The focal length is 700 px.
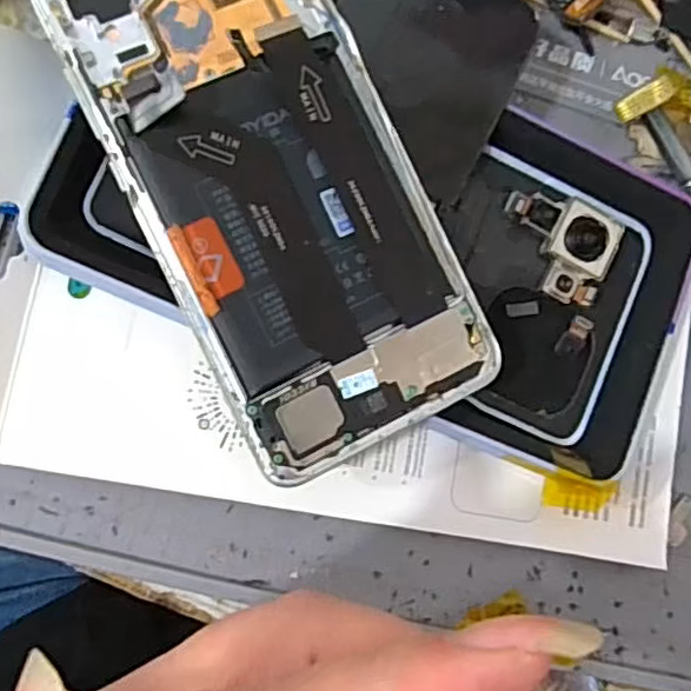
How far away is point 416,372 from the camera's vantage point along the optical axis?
0.631 feet

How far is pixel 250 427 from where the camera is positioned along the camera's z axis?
0.603 ft

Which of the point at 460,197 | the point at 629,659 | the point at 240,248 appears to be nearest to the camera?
the point at 240,248

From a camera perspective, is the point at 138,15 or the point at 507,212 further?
the point at 507,212

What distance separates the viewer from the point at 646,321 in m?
0.223

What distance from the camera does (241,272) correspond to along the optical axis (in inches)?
7.20

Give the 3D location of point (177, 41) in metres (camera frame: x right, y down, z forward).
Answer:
(-0.046, -0.083, 0.185)

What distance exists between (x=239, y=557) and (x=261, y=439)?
0.047m

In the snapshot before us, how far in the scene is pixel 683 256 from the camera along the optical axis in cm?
22.4

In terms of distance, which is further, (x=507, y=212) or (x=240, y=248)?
(x=507, y=212)

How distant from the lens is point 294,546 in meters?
0.214

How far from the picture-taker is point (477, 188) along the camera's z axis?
0.708 feet

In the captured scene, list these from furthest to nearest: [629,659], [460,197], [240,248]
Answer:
1. [629,659]
2. [460,197]
3. [240,248]

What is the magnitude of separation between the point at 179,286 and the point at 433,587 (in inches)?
4.81

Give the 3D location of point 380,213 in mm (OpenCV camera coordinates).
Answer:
(9, -36, 190)

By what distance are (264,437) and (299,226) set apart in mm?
57

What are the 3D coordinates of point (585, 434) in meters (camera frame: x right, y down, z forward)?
(0.073, 0.027, 0.219)

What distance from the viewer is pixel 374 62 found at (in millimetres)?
196

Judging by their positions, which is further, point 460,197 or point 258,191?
point 460,197

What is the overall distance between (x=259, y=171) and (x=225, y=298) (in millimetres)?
35

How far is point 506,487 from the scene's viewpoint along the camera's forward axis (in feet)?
0.731

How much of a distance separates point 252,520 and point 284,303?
0.070m

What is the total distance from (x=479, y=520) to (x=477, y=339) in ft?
0.196
